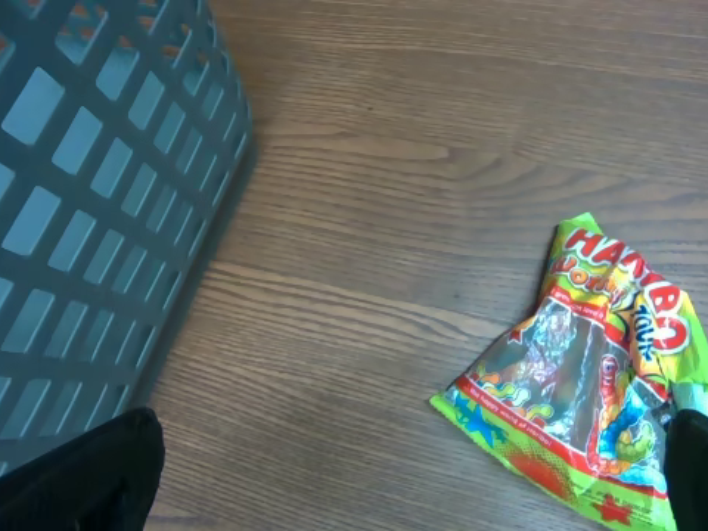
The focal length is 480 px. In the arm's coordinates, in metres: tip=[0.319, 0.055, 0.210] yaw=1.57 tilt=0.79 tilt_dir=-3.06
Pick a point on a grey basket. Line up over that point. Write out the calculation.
Grey basket: pixel (96, 155)
Going straight down, the gripper lands at: (433, 435)
Offset right in the picture ≈ -0.139 m
Offset up in the picture ≈ 0.112 m
Picture right, in the arm's axes = (cos(yaw), sin(yaw)) = (cos(1.57), sin(1.57)) = (0.001, 1.000)
Picture up, in the arm's axes = (-sin(yaw), cos(yaw)) = (-1.000, 0.001)
Move = offset right × picture right + offset up × picture up = -0.139 × (0.001, 1.000) + 0.112 × (-1.000, 0.001) = (-0.112, -0.139) m
Target = tip + move = (0.319, 0.055) + (-0.112, -0.139) = (0.207, -0.084) m
Distance to move = √((-0.112)² + (-0.139)²) = 0.179 m
Lined up already (within 0.02 m)? 0.179 ≥ 0.02, so no
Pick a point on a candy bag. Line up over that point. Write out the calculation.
Candy bag: pixel (558, 400)
Going straight down, the gripper lands at: (433, 435)
Offset right in the picture ≈ 0.071 m
Offset up in the picture ≈ 0.019 m
Picture right, in the arm's axes = (cos(yaw), sin(yaw)) = (cos(1.57), sin(1.57)) = (0.001, 1.000)
Picture up, in the arm's axes = (-sin(yaw), cos(yaw)) = (-1.000, 0.001)
Move = offset right × picture right + offset up × picture up = 0.071 × (0.001, 1.000) + 0.019 × (-1.000, 0.001) = (-0.019, 0.071) m
Target = tip + move = (0.319, 0.055) + (-0.019, 0.071) = (0.300, 0.126) m
Distance to move = √((-0.019)² + 0.071²) = 0.073 m
Lined up already (within 0.02 m)? 0.073 ≥ 0.02, so no
